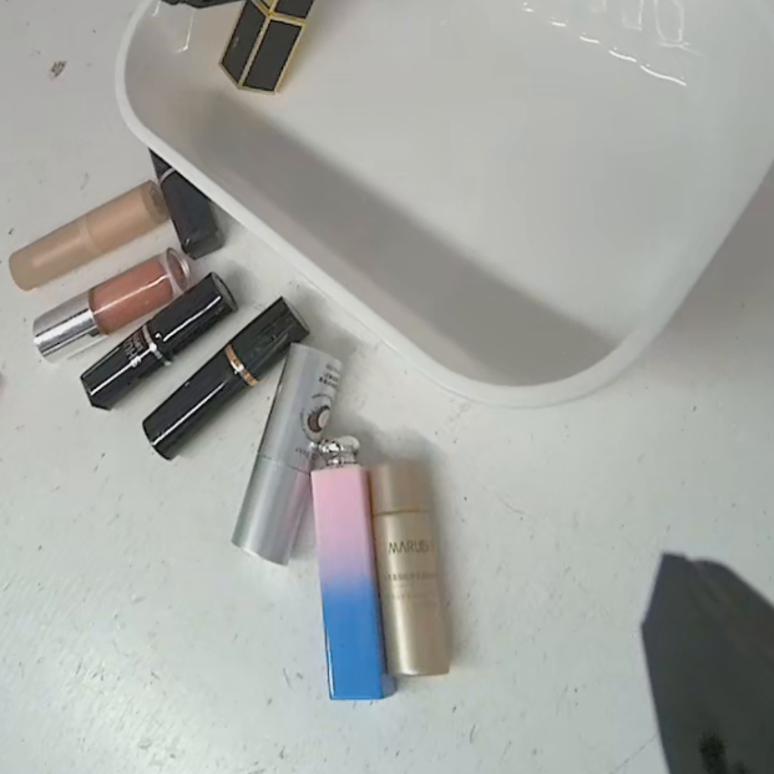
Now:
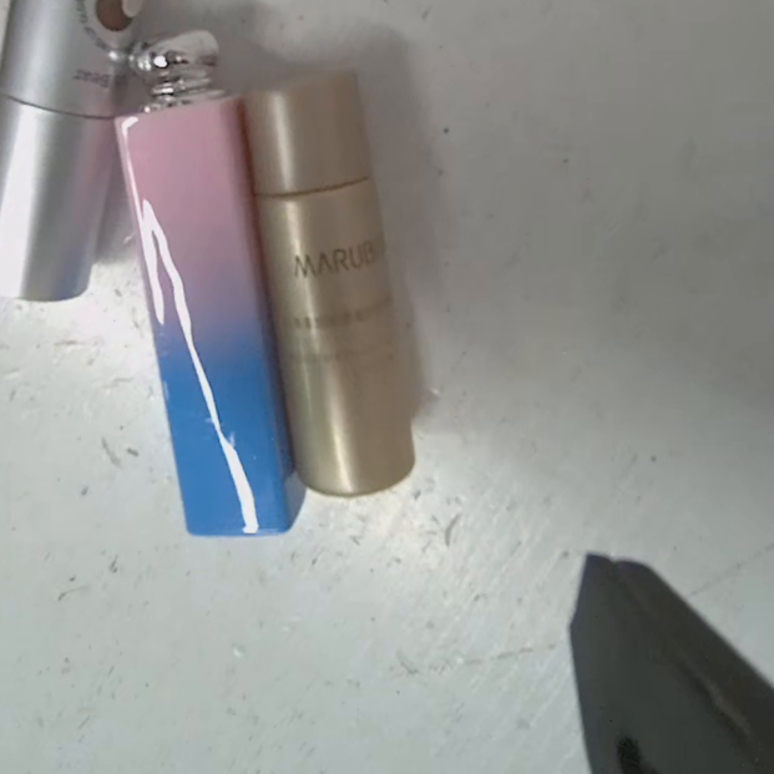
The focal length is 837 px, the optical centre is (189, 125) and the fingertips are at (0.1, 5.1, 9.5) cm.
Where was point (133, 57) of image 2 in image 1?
[321, 446]
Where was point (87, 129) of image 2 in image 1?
[298, 475]
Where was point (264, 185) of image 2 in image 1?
[377, 507]
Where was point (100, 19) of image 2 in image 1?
[308, 426]
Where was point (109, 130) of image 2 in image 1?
[307, 477]
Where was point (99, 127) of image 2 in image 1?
[303, 476]
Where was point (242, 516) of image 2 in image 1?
[358, 687]
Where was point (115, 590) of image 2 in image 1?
[280, 772]
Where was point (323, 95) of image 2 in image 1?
[405, 467]
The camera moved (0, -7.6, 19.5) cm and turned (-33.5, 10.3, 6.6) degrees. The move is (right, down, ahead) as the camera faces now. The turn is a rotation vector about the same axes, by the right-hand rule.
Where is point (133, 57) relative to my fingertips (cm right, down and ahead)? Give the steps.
Match in image 1: (321, 446)
Lens distortion: small, but non-square pixels can throw off triangulation
Depth ≈ 14.7 cm
Right of the camera = (x − centre x) × depth ÷ focal length = (133 − 189) × 14.7 ÷ 837 = -1.0 cm
Down from the camera = (y − centre y) × depth ÷ focal length = (57 − 125) × 14.7 ÷ 837 = -1.2 cm
From the fingertips = (right, down, depth) − fingertips = (-1.0, -1.2, 14.7) − (0.1, 5.1, 9.5) = (-1.1, -6.3, 5.2) cm
Between the fingers? no
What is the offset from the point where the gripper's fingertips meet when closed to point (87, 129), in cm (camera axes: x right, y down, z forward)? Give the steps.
Match in image 1: (298, 475)
Lens distortion: small, but non-square pixels can throw off triangulation
Depth ≈ 14.5 cm
Right of the camera = (x − centre x) × depth ÷ focal length = (87 − 189) × 14.5 ÷ 837 = -1.8 cm
Down from the camera = (y − centre y) × depth ÷ focal length = (129 − 125) × 14.5 ÷ 837 = 0.1 cm
From the fingertips = (right, down, depth) − fingertips = (-1.8, 0.1, 14.5) − (0.1, 5.1, 9.5) = (-1.9, -5.0, 5.0) cm
Between the fingers? no
